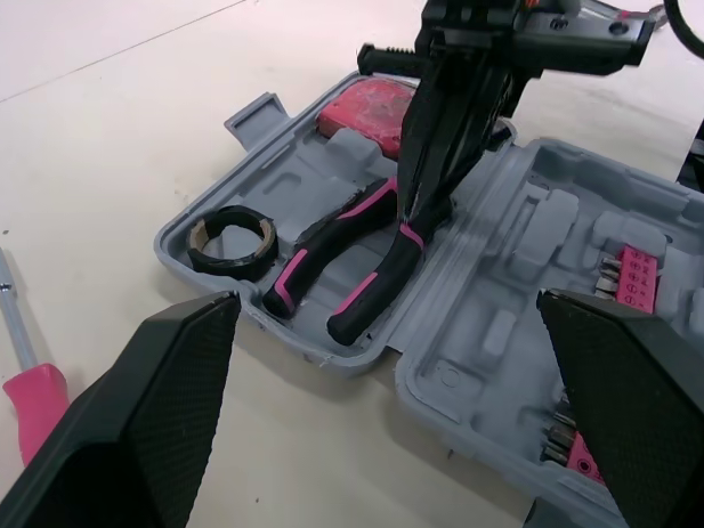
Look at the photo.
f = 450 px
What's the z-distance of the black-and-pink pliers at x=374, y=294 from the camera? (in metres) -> About 0.187 metres.
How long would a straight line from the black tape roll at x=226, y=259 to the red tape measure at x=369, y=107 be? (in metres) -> About 0.147 metres.
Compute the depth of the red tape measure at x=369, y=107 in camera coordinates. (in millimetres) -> About 289 millimetres.
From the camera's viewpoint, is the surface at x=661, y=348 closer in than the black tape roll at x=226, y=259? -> Yes.
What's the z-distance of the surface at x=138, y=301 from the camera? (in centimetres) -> About 20.6 centimetres.
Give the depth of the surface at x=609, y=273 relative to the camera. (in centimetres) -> About 21.5 centimetres.
